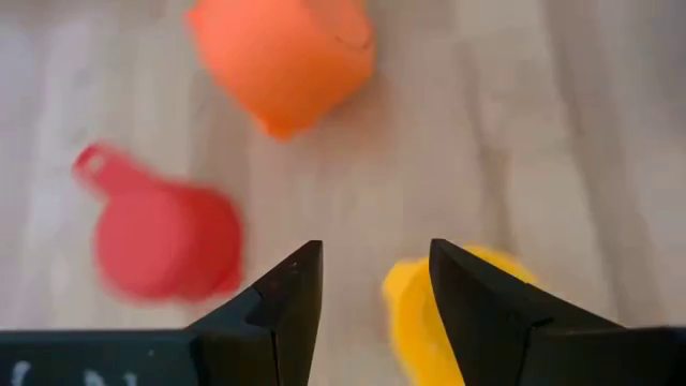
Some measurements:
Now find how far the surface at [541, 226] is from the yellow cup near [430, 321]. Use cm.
It's about 7.7 centimetres.

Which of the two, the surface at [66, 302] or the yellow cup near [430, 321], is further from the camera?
The surface at [66, 302] sits farther back.

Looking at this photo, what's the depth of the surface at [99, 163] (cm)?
I'd say 23.9 centimetres.

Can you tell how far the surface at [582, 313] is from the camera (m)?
Looks like 0.061 metres.

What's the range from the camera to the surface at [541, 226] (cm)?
Close to 17.9 centimetres.

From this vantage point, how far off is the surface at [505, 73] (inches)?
It's roughly 7.9 inches from the lens.

